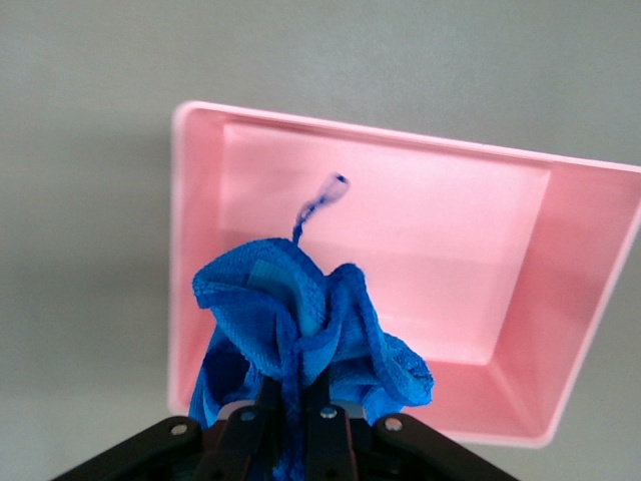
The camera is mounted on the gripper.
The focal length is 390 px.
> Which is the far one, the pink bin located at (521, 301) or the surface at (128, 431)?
The surface at (128, 431).
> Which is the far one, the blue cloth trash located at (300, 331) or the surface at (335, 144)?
The surface at (335, 144).
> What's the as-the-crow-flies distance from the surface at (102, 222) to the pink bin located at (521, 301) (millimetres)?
Approximately 399 mm.
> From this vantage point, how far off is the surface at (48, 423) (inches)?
Approximately 16.6 in.
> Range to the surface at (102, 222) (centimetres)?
Approximately 35.0 cm.
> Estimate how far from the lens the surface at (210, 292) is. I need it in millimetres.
Approximately 152 mm.
